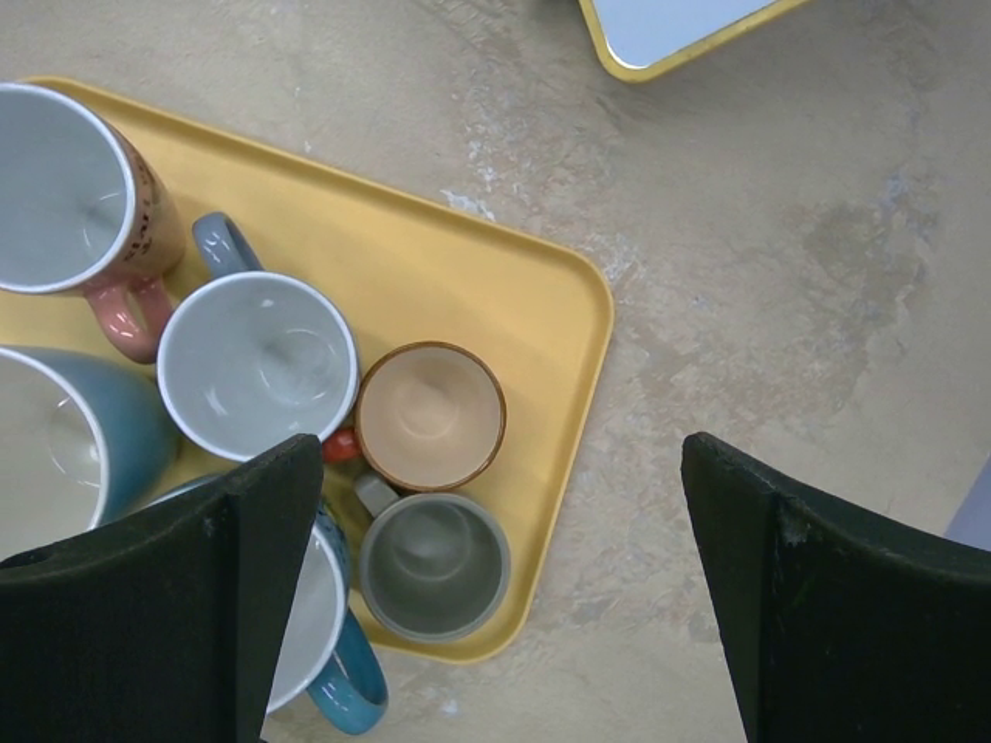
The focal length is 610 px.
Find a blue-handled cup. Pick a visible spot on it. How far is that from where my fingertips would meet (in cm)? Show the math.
Where the fingertips would meet: at (501, 444), depth ≈ 15.0 cm
Blue-handled cup: at (256, 352), depth ≈ 25.4 cm
Ahead = object depth - fingertip depth = 25.4 - 15.0 = 10.4 cm
Right of the fingertips ≈ -10.3 cm
Down from the fingertips ≈ -2.7 cm
Straight-line distance = sqrt(ahead^2 + right^2 + down^2) = sqrt(10.4^2 + (-10.3)^2 + (-2.7)^2) = 14.9 cm
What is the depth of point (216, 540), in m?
0.10
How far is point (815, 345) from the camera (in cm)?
35.2
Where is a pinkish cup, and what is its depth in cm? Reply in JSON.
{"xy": [90, 231], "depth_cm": 27.3}
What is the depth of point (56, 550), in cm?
8.0
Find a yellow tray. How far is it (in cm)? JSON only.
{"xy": [414, 270], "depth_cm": 31.0}
